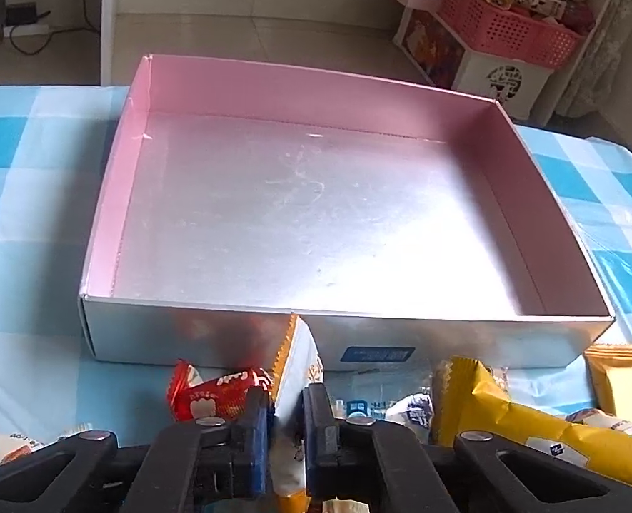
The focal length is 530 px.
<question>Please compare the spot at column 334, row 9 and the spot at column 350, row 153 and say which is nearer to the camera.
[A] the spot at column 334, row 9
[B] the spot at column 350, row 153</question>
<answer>[B]</answer>
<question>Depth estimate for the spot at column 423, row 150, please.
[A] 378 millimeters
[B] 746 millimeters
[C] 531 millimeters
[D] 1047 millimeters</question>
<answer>[A]</answer>
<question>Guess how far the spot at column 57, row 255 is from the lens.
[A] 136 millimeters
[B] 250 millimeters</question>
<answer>[B]</answer>
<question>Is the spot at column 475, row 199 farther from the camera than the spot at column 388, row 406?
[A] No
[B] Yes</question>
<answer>[B]</answer>
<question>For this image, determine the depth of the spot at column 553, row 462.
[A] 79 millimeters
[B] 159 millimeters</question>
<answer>[A]</answer>
